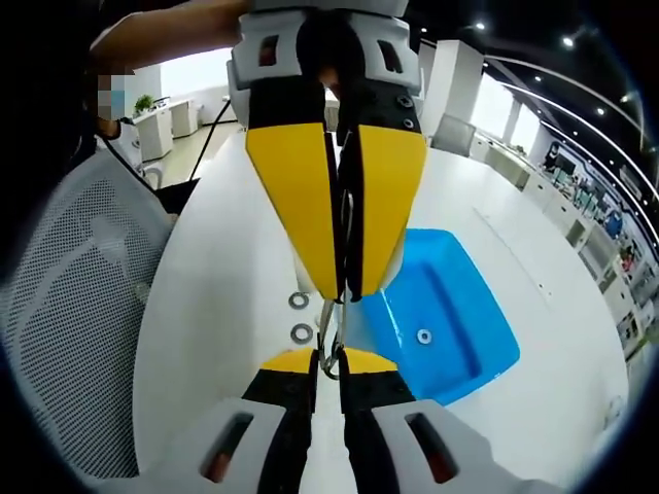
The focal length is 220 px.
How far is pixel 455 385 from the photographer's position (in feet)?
0.485

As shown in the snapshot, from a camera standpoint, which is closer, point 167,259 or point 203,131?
point 167,259

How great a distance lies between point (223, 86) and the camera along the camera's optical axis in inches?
108.02

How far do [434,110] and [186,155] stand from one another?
4167 mm

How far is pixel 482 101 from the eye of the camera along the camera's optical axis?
284.1cm

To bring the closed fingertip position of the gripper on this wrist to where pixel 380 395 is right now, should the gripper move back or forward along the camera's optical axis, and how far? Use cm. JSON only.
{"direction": "back", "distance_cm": 6.1}

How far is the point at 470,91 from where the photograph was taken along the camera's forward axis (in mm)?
2697

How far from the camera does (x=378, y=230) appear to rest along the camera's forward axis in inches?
2.26

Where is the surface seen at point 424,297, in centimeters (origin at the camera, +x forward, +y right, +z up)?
(21.9, 10.1, -5.1)

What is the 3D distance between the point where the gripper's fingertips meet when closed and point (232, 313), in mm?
110

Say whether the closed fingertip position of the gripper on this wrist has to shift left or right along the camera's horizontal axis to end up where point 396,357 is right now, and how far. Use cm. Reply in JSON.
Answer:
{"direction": "right", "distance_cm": 4.5}

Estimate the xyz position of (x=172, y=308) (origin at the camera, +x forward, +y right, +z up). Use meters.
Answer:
(0.168, -0.157, -0.056)

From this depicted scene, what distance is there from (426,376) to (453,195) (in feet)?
1.399

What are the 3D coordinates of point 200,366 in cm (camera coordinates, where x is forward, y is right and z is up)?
(13.7, -10.8, -9.5)

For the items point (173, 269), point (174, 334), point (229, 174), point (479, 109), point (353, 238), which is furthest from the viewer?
point (479, 109)

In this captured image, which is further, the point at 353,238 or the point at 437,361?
the point at 437,361

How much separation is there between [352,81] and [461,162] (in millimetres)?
910

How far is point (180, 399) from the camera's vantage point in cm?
11.1

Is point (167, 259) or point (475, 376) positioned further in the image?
point (167, 259)

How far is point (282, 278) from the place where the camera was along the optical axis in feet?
0.715

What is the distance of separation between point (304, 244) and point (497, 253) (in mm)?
396

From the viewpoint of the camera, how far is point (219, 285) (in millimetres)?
199

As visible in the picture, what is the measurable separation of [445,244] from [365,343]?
14.3 centimetres

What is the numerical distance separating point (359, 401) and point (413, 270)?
0.673ft

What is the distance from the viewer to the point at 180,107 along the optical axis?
7.718 feet

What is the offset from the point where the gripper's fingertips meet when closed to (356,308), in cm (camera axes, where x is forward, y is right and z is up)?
(7.9, 2.0, 0.7)

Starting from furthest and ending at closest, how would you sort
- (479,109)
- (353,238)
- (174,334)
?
(479,109) → (174,334) → (353,238)
